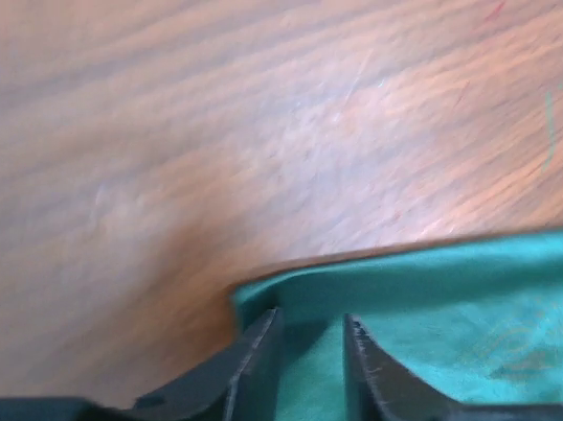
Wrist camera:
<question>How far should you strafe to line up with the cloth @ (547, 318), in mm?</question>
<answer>Something like 112 mm to the right.</answer>
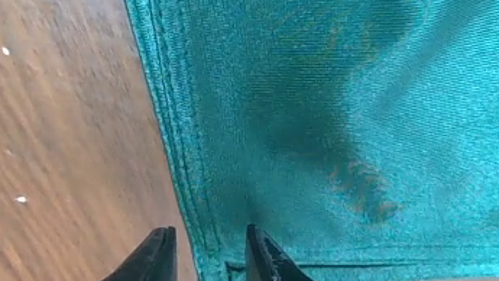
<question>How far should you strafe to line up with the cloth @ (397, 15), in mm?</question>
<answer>Something like 39 mm to the right.</answer>
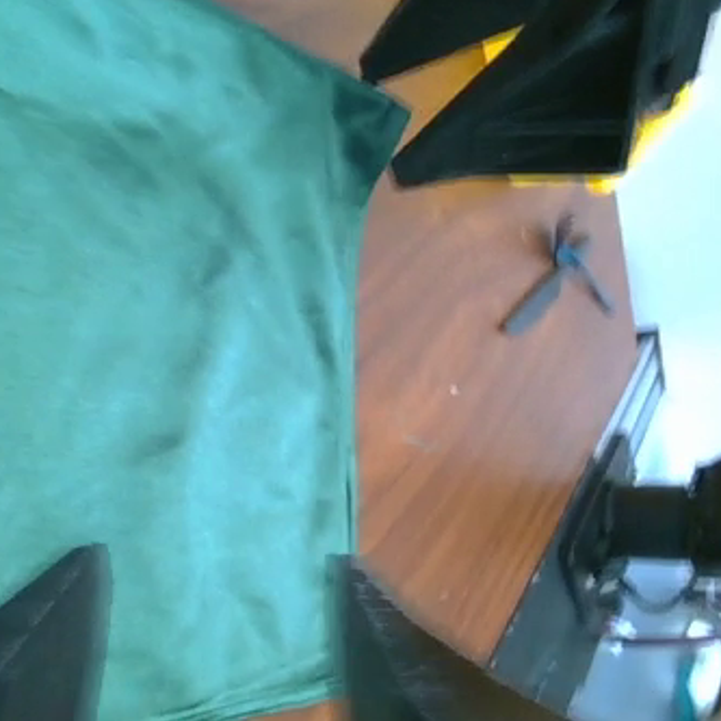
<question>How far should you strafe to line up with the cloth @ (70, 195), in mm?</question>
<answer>Something like 46 mm to the left.</answer>
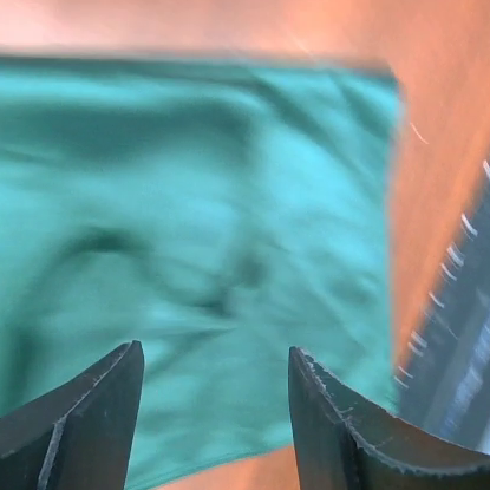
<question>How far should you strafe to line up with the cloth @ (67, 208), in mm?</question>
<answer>Something like 76 mm to the left.</answer>
